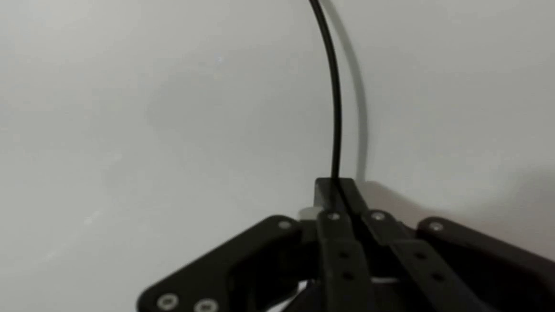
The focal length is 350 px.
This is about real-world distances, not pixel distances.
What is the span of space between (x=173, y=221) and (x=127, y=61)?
0.276 feet

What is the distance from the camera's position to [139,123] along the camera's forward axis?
0.174 m

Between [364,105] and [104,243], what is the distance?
15.6 cm

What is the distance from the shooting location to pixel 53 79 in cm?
16.5

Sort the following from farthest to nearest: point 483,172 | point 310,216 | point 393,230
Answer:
point 483,172, point 310,216, point 393,230

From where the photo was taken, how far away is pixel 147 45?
0.165 metres

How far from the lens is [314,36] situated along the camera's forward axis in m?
0.170

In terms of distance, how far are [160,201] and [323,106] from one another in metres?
0.099

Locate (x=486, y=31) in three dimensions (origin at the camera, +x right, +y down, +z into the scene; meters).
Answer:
(0.104, -0.062, 0.176)

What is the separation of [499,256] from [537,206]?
13.0cm

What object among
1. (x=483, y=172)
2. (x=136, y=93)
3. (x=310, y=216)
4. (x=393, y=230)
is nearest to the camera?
(x=393, y=230)

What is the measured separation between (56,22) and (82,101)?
36 mm

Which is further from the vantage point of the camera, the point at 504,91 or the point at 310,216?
the point at 504,91

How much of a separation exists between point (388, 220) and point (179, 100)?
0.112 meters

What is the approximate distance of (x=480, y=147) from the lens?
19.1 centimetres

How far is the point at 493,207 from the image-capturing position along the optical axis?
0.659 ft

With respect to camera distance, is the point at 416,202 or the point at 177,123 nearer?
the point at 177,123

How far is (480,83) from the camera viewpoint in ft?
0.596

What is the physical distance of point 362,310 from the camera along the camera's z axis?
0.242 ft

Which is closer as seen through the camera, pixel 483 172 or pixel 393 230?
pixel 393 230

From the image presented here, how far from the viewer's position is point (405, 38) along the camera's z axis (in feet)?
0.570

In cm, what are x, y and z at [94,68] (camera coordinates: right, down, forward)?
(-8.6, -4.1, 16.6)

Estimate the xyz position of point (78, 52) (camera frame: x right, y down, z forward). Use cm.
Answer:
(-9.2, -4.8, 16.3)
